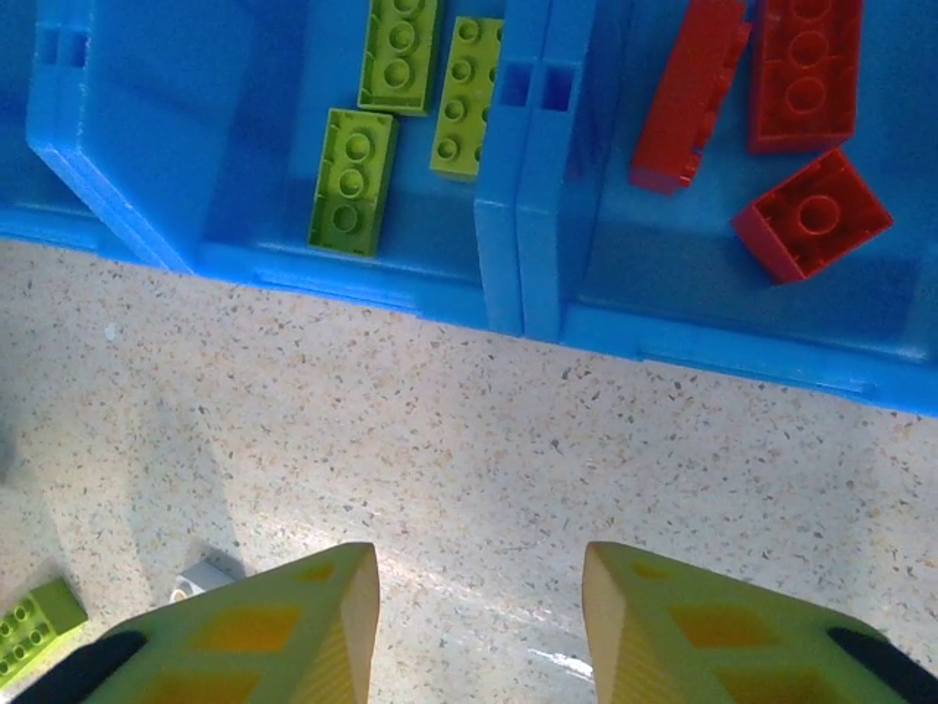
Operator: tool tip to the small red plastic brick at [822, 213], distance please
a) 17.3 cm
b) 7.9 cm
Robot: a) 17.3 cm
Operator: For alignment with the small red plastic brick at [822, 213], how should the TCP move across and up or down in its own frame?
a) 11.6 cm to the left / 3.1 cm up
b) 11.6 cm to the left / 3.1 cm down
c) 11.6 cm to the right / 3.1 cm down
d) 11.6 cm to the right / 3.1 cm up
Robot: d) 11.6 cm to the right / 3.1 cm up
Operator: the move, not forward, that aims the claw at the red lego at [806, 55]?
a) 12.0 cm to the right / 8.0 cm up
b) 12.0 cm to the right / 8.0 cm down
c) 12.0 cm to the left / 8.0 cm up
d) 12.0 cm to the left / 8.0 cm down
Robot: a) 12.0 cm to the right / 8.0 cm up
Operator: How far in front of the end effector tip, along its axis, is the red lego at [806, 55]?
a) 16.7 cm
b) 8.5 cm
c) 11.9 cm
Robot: a) 16.7 cm
